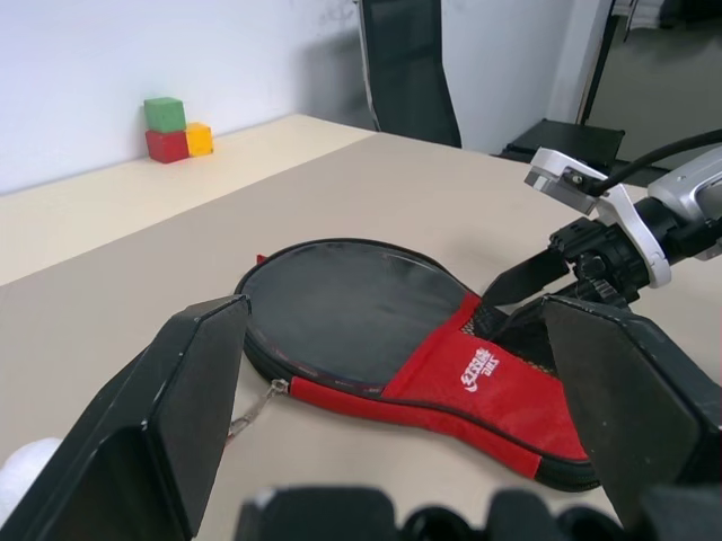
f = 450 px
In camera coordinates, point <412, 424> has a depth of 10 inches.
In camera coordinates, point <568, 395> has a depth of 4 inches.
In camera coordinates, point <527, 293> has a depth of 12 inches.
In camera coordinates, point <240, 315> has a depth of 4 inches.
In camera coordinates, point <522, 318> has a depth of 11 inches.
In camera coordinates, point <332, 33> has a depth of 35 inches.
